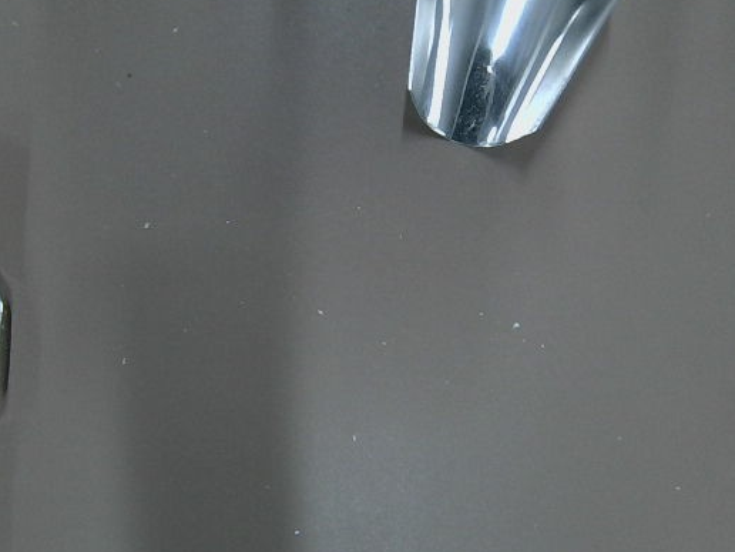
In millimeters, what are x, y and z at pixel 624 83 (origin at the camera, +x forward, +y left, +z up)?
(349, -133, 99)

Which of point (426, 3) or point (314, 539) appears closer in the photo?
point (426, 3)

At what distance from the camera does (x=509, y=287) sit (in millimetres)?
350

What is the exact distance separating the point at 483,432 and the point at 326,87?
0.656ft

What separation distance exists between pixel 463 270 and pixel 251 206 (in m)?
0.117

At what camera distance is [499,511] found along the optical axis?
1.150 feet

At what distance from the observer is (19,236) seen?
34.7 centimetres

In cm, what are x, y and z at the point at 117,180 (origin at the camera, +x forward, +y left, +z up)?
(34.7, 13.3, 5.1)

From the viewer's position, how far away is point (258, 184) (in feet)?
1.142

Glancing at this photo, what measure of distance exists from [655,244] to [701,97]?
79 millimetres

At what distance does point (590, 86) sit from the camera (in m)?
0.349

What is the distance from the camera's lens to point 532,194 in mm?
349

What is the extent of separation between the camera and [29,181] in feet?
1.138

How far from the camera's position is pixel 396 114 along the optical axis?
1.143 feet

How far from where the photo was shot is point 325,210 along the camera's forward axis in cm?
34.8

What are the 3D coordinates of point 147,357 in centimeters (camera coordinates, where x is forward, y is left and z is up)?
(34.8, 11.8, -4.4)

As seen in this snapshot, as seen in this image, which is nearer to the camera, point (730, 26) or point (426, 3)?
point (426, 3)

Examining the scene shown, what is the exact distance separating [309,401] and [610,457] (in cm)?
16.2

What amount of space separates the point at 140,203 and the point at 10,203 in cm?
7.0

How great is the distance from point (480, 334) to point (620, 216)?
0.095 m
